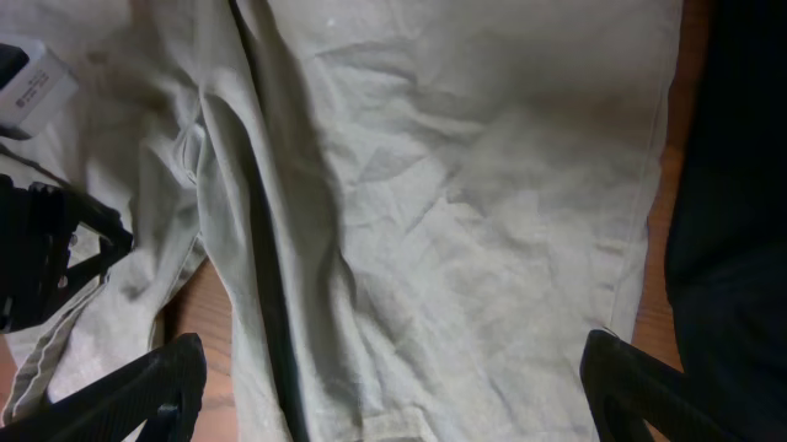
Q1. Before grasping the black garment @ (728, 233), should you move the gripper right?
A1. yes

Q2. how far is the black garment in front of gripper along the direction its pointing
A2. 10.4 cm

